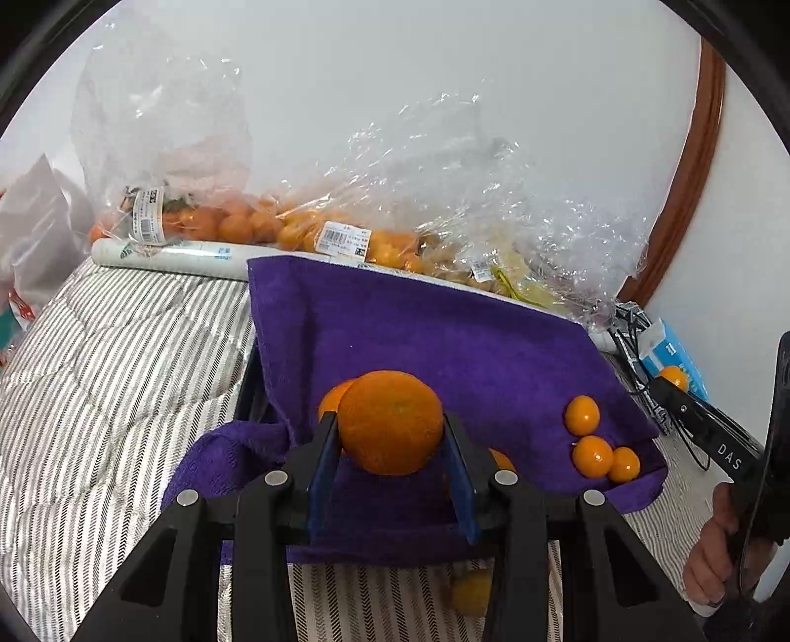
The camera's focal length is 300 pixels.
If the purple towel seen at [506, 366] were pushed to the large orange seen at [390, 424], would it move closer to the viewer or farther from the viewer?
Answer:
closer
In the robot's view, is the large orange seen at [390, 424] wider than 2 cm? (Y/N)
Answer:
Y
